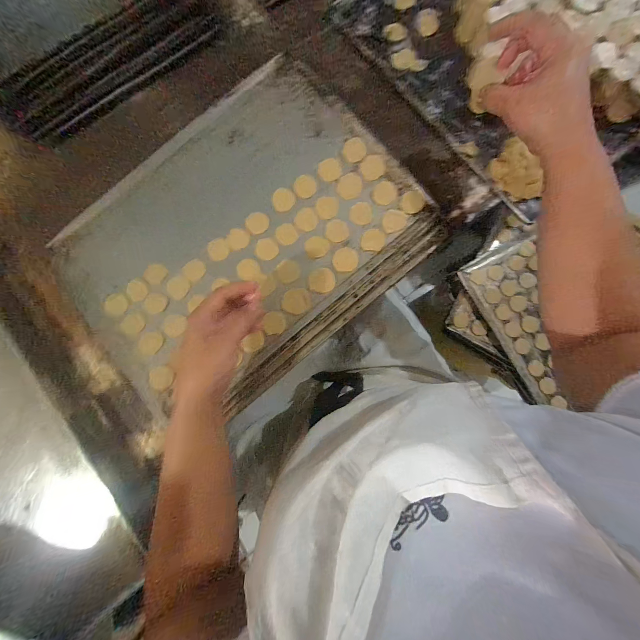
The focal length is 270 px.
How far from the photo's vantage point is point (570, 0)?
36.0cm

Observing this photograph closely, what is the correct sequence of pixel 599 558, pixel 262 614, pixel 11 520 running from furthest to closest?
pixel 11 520 → pixel 262 614 → pixel 599 558

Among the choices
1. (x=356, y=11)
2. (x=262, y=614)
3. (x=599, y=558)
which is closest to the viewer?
(x=599, y=558)

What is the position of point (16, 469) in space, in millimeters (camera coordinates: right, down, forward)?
(-392, 194, 352)

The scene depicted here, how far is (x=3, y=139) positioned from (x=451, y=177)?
69.8 cm

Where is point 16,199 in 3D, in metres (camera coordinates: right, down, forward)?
(-0.519, -0.207, 0.466)

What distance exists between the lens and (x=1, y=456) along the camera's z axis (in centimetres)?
35.2

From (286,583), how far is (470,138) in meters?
0.545

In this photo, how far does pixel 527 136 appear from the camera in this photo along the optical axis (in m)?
0.275

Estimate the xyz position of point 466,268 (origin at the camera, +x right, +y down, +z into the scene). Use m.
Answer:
(0.296, -0.104, 0.550)

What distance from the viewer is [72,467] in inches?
13.79

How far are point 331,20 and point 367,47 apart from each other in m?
0.075

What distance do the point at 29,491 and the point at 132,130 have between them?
1.789 ft

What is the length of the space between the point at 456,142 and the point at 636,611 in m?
0.474

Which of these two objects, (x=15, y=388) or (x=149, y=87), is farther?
(x=149, y=87)

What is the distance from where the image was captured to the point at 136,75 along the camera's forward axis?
1.378 feet

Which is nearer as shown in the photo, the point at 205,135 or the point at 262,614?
the point at 262,614

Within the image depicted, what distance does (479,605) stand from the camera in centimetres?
14.5

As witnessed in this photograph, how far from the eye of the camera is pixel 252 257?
0.378 m

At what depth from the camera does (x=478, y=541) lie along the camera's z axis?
16.6 cm

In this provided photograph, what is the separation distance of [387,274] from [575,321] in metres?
0.202

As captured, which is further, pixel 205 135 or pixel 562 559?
pixel 205 135

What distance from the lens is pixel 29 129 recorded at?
0.385m
